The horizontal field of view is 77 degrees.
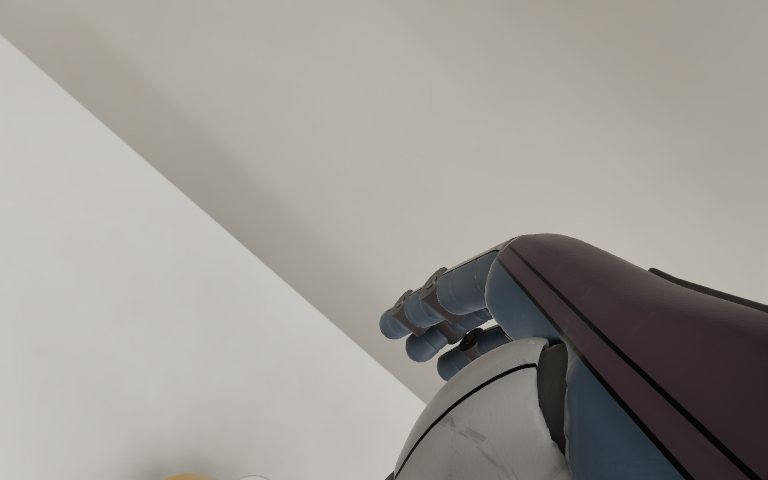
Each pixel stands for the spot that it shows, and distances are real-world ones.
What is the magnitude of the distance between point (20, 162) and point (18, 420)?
0.204m

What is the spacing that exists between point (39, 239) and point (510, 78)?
1.481 ft

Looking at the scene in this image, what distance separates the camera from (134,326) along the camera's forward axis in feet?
1.225

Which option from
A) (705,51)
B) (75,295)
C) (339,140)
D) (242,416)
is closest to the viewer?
(75,295)

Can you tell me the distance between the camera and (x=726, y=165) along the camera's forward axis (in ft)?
1.586

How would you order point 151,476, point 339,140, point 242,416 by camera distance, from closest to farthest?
point 151,476, point 242,416, point 339,140

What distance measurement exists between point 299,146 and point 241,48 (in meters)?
0.136

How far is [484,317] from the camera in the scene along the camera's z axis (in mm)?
165

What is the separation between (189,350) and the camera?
0.390 meters

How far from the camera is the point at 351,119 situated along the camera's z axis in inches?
23.33

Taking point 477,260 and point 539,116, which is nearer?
point 477,260

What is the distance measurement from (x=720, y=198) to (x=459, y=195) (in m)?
0.276

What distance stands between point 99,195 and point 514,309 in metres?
0.420

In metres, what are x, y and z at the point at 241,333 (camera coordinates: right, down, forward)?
(-0.127, 0.083, 0.428)

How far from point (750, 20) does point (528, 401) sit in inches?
19.75

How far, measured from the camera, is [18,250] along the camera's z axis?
0.350 meters

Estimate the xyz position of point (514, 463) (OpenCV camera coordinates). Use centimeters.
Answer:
(1.9, 3.3, 7.1)

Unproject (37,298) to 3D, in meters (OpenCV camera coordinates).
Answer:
(-0.246, 0.042, 0.342)

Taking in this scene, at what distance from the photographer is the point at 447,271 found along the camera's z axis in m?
0.147

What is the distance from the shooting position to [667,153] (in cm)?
49.5

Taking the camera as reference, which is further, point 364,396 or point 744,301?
point 364,396

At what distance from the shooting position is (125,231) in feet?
1.344

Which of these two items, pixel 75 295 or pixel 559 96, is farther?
pixel 559 96
